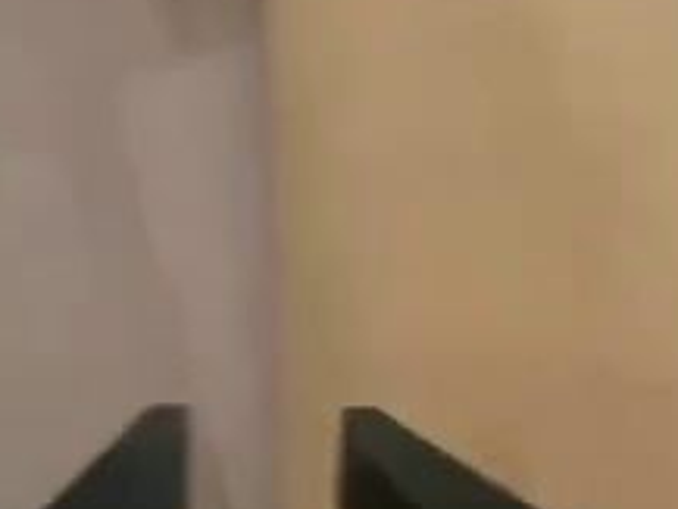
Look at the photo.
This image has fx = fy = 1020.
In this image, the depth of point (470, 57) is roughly 20.0 centimetres.
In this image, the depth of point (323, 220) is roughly 18.4 centimetres.
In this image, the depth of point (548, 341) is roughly 18.0 centimetres.
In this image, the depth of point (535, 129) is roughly 19.6 centimetres.
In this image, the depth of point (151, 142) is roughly 21.0 centimetres.
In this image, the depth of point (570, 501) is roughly 17.0 centimetres.
